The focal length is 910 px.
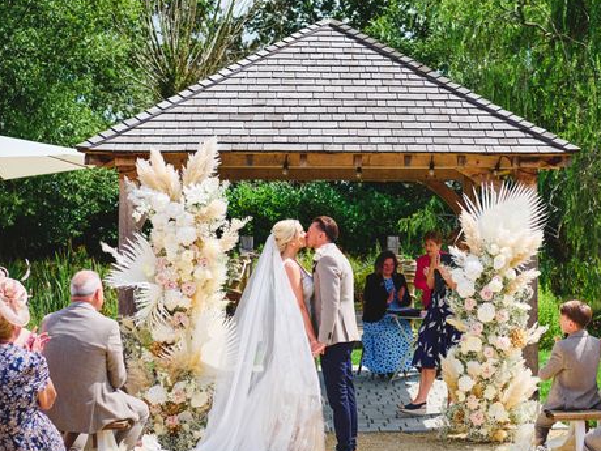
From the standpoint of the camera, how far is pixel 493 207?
810cm

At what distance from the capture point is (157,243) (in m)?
7.75

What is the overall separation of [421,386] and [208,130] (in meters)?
3.42

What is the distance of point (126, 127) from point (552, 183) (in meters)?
7.49

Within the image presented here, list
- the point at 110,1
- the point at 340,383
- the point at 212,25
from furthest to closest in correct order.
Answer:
the point at 212,25
the point at 110,1
the point at 340,383

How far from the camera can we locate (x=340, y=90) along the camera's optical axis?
9798 millimetres

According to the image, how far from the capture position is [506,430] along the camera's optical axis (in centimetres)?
821

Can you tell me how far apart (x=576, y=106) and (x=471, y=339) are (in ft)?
20.4

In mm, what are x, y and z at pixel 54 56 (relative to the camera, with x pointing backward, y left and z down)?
(-18271, 4940, -3383)

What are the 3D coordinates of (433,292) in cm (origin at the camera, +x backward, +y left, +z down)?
(-919, -135, 68)

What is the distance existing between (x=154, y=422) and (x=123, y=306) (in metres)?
1.56

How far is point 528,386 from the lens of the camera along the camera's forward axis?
8.13 meters

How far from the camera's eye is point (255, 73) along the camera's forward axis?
10.1 metres

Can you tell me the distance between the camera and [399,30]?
92.9ft

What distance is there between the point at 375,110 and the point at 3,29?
10652mm

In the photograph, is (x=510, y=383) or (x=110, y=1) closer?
(x=510, y=383)

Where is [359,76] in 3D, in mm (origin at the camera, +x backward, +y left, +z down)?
(-10064, -662, -1659)

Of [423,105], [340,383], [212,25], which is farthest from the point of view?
[212,25]

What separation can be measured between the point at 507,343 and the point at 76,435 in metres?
3.91

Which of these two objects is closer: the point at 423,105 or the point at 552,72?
the point at 423,105

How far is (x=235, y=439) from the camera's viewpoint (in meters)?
7.02

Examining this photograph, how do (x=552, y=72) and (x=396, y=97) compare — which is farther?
(x=552, y=72)

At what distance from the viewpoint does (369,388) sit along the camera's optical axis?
1094cm
